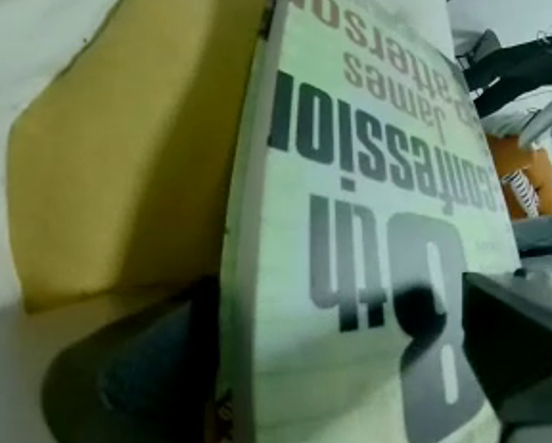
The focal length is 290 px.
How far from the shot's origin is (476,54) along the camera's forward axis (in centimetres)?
153.6

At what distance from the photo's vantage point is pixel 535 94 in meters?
1.545

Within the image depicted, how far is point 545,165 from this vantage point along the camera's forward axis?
5.879 ft

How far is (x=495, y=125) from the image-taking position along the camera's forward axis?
6.034 ft

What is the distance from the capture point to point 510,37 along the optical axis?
137.9 cm
